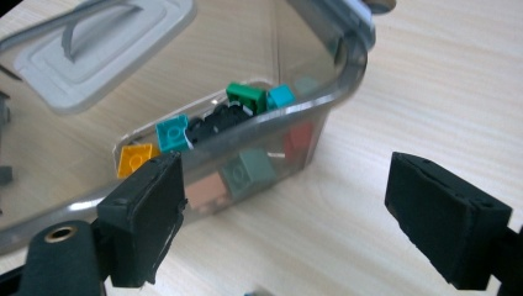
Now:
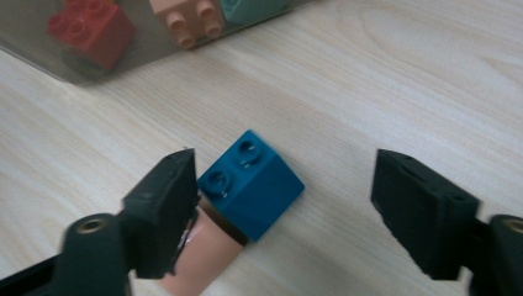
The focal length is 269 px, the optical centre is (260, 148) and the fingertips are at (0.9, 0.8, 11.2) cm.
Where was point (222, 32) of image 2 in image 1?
[233, 202]
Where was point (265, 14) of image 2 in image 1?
[260, 188]
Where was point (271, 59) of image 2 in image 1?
[263, 219]
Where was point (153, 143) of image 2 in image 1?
[190, 284]
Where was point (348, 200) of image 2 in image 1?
out of view
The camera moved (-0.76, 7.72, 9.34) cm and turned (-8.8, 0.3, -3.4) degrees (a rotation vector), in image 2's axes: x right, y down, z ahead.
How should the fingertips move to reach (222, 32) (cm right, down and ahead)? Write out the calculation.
In image 1: (233, 202)
Lens distortion: small
With the camera's turn undone = (233, 202) rotated by (8.8, -0.3, 3.4) degrees = (230, 158)
Shift in y = 158 - 32 = 126 px
Pixels from centre = 158 - 148 = 10 px
Depth = (focal length * move down - pixels from centre * move ahead) / shift = (269 * 7.72 - 10 * 9.34) / 126 = (2076.68 - 93.4) / 126 = 1983.28 / 126 = 15.7 cm
Right of the camera = (x - centre x) * depth / focal length = (222 - 260) * 15.7 / 269 = -2.2 cm
Down from the camera = (y - centre y) * depth / focal length = (32 - 148) * 15.7 / 269 = -6.8 cm
From the fingertips = (right, down, depth) - fingertips = (-2.2, -6.8, 15.7) - (0.9, 0.8, 11.2) = (-3.1, -7.6, 4.5) cm
Is that point where the fingertips would close? no
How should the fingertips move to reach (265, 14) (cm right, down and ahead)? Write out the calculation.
In image 1: (260, 188)
Lens distortion: small
With the camera's turn undone = (260, 188) rotated by (8.8, -0.3, 3.4) degrees = (257, 146)
Shift in y = 146 - 14 = 132 px
Pixels from centre = 146 - 148 = -2 px
Depth = (focal length * move down - pixels from centre * move ahead) / shift = (269 * 7.72 - (-2) * 9.34) / 132 = (2076.68 - (-18.68)) / 132 = 2095.36 / 132 = 15.9 cm
Right of the camera = (x - centre x) * depth / focal length = (265 - 260) * 15.9 / 269 = 0.3 cm
Down from the camera = (y - centre y) * depth / focal length = (14 - 148) * 15.9 / 269 = -7.9 cm
From the fingertips = (right, down, depth) - fingertips = (0.3, -7.9, 15.9) - (0.9, 0.8, 11.2) = (-0.6, -8.7, 4.7) cm
Is that point where the fingertips would close? no
